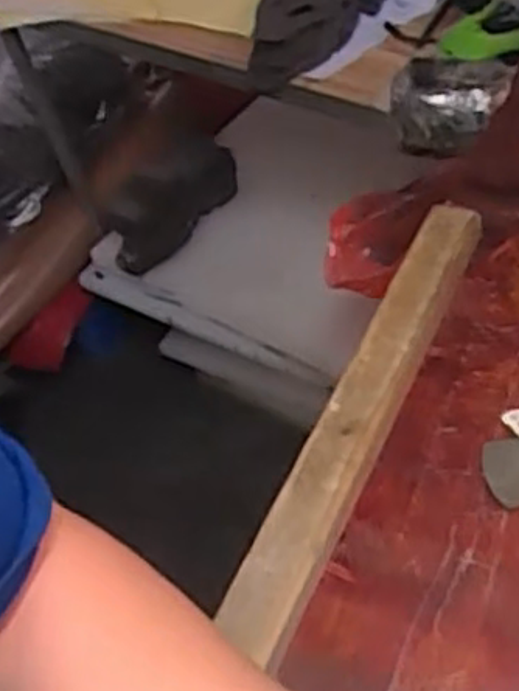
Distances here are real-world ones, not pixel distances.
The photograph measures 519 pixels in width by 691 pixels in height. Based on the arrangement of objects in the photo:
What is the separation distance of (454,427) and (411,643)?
0.12 metres

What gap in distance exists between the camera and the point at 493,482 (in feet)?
1.63

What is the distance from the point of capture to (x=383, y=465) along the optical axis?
51.8 cm

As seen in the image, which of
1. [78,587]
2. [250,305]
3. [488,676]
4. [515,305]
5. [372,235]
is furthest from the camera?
[250,305]

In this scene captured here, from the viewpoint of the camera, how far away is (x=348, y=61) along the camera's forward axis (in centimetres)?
107.5

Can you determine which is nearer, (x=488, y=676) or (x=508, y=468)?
(x=488, y=676)

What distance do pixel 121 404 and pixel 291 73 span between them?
2.652ft

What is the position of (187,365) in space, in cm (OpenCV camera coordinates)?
(-11.6, 3.1, 159.0)

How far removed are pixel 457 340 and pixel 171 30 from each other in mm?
709

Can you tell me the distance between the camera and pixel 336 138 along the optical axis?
1.45m

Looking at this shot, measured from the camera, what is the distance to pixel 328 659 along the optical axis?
46.3 cm

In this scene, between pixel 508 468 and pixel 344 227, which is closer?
pixel 508 468

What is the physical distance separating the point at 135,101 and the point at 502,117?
1116 millimetres

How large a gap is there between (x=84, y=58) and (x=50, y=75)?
6.3 cm

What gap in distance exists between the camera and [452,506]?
49.5cm

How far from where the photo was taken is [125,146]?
1557mm

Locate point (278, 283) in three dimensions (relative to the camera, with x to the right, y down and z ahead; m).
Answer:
(0.031, -0.095, 1.457)

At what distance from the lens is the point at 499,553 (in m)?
0.48

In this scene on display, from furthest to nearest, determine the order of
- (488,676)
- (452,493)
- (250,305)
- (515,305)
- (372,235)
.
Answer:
1. (250,305)
2. (372,235)
3. (515,305)
4. (452,493)
5. (488,676)

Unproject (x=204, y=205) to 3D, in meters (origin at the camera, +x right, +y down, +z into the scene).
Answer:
(-0.085, -0.220, 1.508)

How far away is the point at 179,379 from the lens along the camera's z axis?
1634 millimetres

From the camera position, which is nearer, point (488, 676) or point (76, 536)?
point (76, 536)

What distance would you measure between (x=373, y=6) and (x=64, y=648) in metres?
0.94
